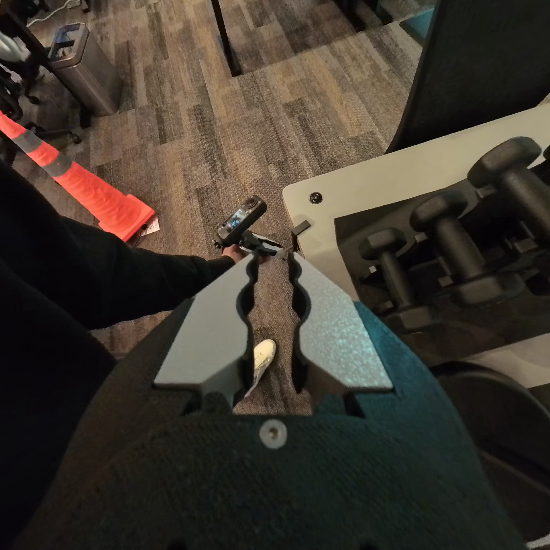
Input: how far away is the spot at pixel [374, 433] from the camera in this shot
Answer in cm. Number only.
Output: 5.0
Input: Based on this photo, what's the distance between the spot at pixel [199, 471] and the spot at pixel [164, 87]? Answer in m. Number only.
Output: 2.614
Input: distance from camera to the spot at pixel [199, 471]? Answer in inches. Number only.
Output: 1.8
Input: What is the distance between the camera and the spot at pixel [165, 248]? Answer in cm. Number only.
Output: 140.2
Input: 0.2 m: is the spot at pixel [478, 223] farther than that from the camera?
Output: Yes
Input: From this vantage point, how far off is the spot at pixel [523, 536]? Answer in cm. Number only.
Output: 32.7
